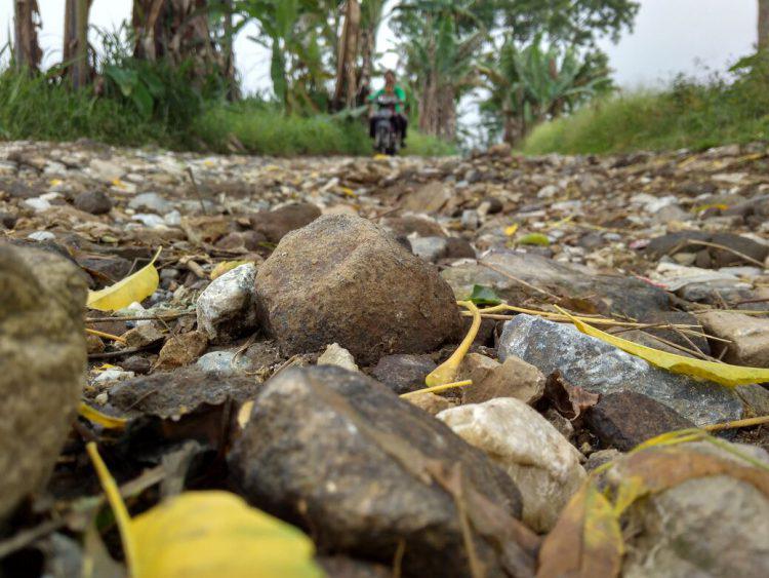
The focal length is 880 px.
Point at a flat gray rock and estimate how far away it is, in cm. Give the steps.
Pixel: (612, 369)
Edge pixels: (503, 332), (741, 414)
Size in pixels = sqrt((741 - 503)**2 + (414 - 332)**2) = 252 px
True size ~ 12.0 cm
Distance = focal length * true size / size in pixels = 880 * 12.0 / 252 = 41.9 cm
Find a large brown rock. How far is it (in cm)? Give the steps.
Pixel: (353, 293)
Edge pixels: (258, 272), (459, 317)
Size in pixels = sqrt((459 - 258)**2 + (317 - 272)**2) = 206 px
True size ~ 10.1 cm
Distance = focal length * true size / size in pixels = 880 * 10.1 / 206 = 43.1 cm
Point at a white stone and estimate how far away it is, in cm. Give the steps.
Pixel: (523, 454)
Edge pixels: (474, 403), (568, 500)
Size in pixels = sqrt((568 - 474)**2 + (500 - 403)**2) = 135 px
True size ~ 5.7 cm
Distance = focal length * true size / size in pixels = 880 * 5.7 / 135 = 37.2 cm
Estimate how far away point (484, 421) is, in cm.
37.0
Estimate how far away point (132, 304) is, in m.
0.481
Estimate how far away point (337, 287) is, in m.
0.424
